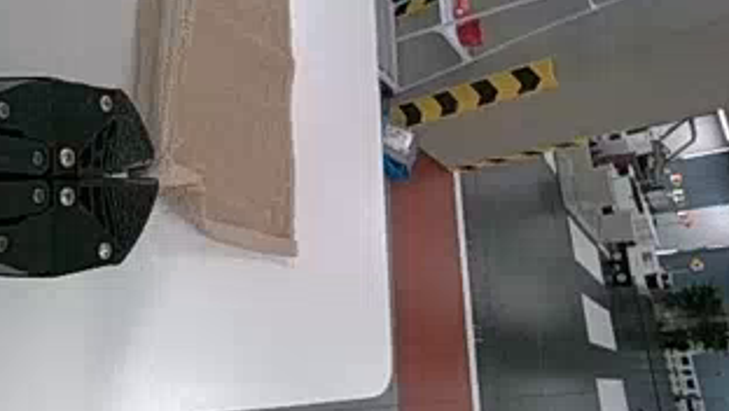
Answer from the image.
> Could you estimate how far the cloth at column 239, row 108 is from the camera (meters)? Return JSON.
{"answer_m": 0.437}
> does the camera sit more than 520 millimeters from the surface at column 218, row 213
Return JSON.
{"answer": false}
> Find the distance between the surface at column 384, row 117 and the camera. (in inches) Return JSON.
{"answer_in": 93.3}
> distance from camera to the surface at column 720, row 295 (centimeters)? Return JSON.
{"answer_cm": 1179.0}
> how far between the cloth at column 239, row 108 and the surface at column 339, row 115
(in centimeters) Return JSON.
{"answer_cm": 17.9}
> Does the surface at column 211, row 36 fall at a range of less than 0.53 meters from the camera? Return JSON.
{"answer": true}
